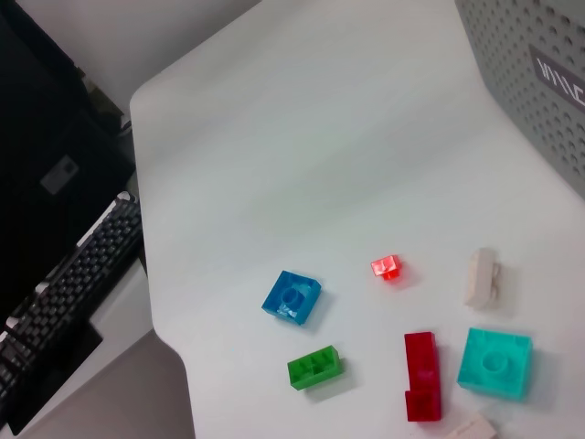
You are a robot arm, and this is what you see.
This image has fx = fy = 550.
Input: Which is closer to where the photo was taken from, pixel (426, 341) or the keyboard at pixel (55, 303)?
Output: pixel (426, 341)
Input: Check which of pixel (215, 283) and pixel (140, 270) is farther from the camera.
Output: pixel (140, 270)
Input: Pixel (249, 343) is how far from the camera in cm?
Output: 38.6
